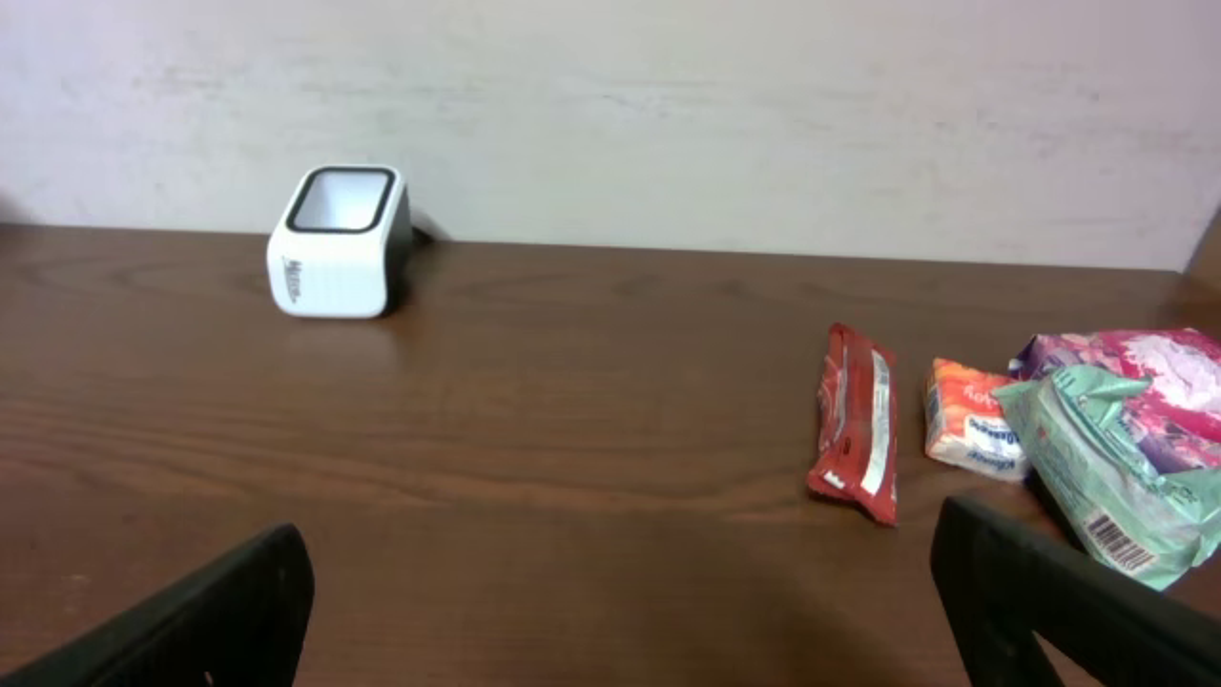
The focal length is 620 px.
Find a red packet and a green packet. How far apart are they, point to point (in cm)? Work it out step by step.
Red packet: at (849, 476), depth ≈ 32.0 cm
Green packet: at (1141, 514), depth ≈ 27.1 cm
Gap across the image ≈ 11.1 cm
Depth gap = 32.0 - 27.1 = 4.9 cm
Straight-line distance = √(gap across the image² + depth gap²) = √(11.1² + 4.9²) = 12.1 cm
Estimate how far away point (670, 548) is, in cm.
30.5
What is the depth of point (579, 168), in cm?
57.7
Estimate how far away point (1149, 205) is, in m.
0.58
